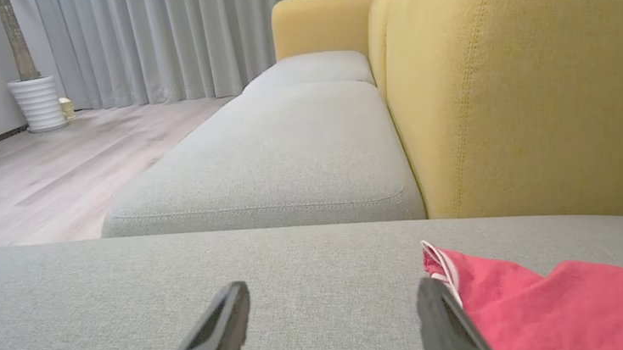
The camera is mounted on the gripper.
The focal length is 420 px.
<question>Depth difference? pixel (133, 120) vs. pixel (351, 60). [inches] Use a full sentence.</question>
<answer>Behind pixel (351, 60), at a greater camera distance, sits pixel (133, 120), by 42.7 in.</answer>
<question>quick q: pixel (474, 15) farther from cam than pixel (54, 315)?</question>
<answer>Yes.</answer>
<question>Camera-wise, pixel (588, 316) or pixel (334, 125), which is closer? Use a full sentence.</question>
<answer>In this photo, of pixel (588, 316) and pixel (334, 125), the one closer to the camera is pixel (588, 316).</answer>
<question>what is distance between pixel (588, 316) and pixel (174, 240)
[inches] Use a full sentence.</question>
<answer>Pixel (174, 240) lies at a distance from pixel (588, 316) of about 17.3 in.</answer>
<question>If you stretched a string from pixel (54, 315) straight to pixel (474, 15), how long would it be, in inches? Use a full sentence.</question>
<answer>The distance of pixel (54, 315) from pixel (474, 15) is about 22.3 in.</answer>
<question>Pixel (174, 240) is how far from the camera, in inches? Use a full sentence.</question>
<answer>The distance from the camera to pixel (174, 240) is 20.3 in.</answer>
